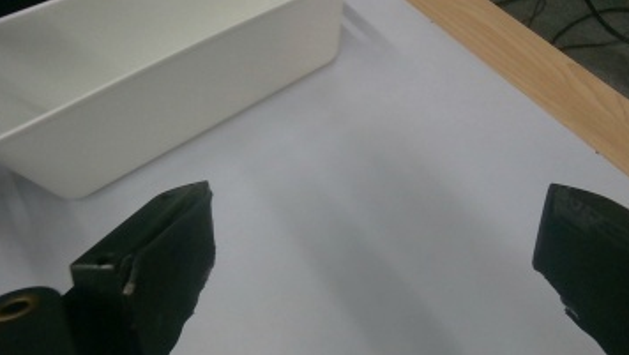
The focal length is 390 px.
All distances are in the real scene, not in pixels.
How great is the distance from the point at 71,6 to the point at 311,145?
0.20 metres

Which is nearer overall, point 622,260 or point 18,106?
point 622,260

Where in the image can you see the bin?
(140,67)

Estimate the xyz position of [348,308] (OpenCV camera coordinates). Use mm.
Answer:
(24, 91, 264)

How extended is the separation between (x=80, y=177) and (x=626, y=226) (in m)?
0.31

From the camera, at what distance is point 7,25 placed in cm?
26.9

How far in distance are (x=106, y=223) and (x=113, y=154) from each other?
0.06m

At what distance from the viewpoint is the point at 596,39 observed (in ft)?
4.00

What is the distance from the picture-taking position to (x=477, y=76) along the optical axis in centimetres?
35.6

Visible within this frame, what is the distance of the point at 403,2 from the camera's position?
1.327 feet

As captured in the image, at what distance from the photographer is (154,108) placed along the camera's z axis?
0.27 metres

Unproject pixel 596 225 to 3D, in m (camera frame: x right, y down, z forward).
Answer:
(0.055, 0.009, 0.071)

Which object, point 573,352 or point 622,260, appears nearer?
point 622,260

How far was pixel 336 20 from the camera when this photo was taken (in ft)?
1.04

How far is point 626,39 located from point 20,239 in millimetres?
1632

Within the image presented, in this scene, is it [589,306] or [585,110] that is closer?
[589,306]

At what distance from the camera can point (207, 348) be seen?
25.6 cm

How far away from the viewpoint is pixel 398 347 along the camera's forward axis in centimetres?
25.1
